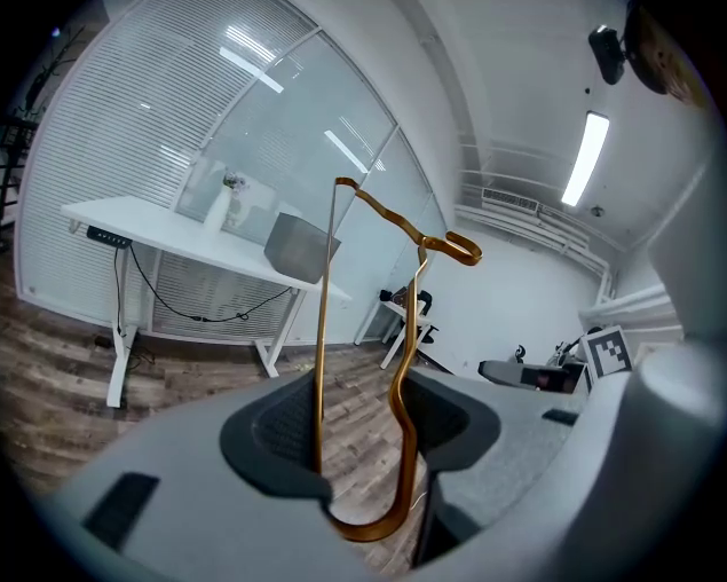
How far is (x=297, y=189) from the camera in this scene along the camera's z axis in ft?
3.37

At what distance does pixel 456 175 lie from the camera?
245.9cm

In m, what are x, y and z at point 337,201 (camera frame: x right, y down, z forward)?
(-0.211, -0.725, 1.281)

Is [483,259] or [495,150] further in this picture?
[483,259]

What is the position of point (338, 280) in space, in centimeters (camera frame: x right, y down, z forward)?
(-24.8, -10.7, 168.1)

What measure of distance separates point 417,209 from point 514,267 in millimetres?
2220

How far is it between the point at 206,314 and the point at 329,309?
1104 millimetres

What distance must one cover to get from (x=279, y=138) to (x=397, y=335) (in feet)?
10.97

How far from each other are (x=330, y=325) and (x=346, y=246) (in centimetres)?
90.5

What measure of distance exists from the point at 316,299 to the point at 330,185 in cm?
100.5

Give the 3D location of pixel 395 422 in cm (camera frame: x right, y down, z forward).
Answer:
(27.1, 110.4, 124.2)

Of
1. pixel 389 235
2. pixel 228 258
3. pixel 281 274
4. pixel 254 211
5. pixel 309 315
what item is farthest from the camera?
pixel 389 235

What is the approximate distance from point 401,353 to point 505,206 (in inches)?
119.39

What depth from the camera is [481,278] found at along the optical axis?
285.7cm

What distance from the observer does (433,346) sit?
10.013 feet

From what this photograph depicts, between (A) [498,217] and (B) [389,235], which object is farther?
(A) [498,217]

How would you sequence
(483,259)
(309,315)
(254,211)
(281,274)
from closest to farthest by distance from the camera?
(281,274) < (254,211) < (309,315) < (483,259)

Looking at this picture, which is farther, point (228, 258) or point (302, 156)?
point (302, 156)

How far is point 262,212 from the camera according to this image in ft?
3.11

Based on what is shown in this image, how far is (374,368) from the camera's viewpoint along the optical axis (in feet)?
6.52

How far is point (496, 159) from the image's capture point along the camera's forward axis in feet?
6.41

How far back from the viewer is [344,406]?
1189 mm

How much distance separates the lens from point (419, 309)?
7.209 feet
